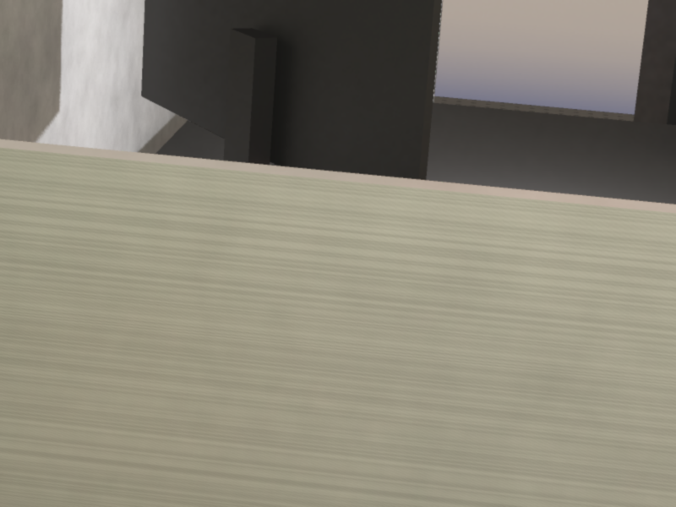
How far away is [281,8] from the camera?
66.68 inches

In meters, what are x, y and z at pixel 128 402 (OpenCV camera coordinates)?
(-0.127, 0.090, 1.023)

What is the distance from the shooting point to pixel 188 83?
1.90 m

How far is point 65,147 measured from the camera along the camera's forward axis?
99.8cm

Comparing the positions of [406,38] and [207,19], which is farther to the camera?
[207,19]

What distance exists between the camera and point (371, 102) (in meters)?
1.56

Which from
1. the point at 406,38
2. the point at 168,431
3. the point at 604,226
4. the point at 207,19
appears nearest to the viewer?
the point at 604,226

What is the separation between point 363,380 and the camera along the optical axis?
1.00 metres

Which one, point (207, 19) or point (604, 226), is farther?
point (207, 19)

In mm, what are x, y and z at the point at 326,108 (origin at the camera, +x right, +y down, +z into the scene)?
(-11, -140, 1634)

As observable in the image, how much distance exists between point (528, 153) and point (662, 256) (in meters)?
1.59

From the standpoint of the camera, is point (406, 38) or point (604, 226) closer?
point (604, 226)

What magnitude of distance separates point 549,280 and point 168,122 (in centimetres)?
176.0

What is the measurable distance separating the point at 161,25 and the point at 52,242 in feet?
3.20

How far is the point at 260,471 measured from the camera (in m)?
1.02

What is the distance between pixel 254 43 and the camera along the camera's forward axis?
1.69m

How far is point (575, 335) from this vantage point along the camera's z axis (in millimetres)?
978

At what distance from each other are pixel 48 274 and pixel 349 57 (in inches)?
25.30

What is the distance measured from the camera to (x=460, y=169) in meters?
2.41

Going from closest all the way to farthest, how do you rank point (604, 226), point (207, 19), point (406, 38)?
point (604, 226) < point (406, 38) < point (207, 19)

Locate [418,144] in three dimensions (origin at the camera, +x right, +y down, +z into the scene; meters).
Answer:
(0.071, -0.097, 1.500)

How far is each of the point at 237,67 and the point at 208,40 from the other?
124mm
